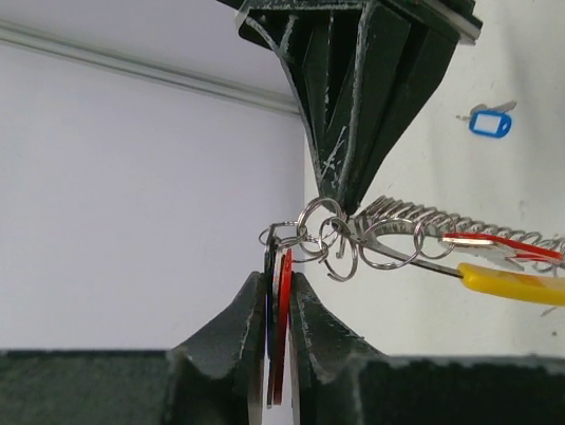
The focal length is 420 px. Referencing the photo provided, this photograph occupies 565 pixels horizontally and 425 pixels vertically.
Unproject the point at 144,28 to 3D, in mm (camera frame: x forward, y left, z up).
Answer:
(769, 254, 338)

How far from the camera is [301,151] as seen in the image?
90.3 centimetres

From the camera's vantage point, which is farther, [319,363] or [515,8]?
[515,8]

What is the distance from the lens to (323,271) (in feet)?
2.262

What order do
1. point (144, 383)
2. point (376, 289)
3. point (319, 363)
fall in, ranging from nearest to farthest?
point (144, 383) < point (319, 363) < point (376, 289)

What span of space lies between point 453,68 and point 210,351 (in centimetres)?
46.5

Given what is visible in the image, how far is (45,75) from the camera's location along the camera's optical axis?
0.779 m

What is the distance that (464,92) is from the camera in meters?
0.434

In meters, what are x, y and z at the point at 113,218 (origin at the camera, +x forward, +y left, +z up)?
(0.716, 0.293, -0.010)

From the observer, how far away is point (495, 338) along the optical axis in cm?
34.2

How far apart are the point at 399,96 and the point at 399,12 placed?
0.101 feet

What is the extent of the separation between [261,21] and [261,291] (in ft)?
0.497

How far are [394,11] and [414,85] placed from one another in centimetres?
3.0

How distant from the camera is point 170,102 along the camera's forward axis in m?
0.846

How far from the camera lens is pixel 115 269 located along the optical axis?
2.243 ft

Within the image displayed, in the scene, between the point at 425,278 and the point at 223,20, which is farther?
the point at 223,20

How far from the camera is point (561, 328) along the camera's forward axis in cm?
29.2

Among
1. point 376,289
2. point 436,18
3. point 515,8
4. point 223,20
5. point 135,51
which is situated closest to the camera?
point 436,18

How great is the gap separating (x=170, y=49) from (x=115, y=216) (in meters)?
0.343

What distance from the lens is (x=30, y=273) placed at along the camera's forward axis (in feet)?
2.098

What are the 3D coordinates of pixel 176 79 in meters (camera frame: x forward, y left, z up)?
(0.862, 0.218, 0.272)

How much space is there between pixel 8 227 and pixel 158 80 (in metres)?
0.401

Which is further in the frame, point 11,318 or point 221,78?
point 221,78
